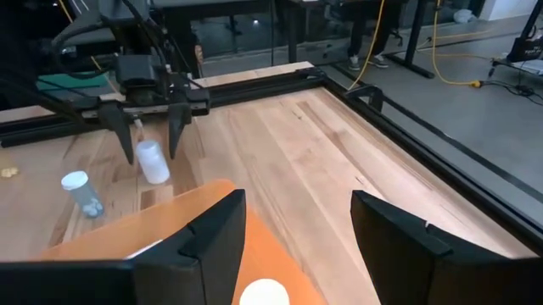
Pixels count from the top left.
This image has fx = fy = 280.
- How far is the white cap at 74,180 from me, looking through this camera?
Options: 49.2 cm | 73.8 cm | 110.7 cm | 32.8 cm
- 32.8 cm
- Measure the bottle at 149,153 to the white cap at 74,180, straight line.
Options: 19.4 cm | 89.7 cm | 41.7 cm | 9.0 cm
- 9.0 cm
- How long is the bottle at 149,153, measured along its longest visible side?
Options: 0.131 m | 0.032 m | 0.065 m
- 0.065 m
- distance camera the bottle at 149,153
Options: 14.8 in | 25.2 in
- 14.8 in
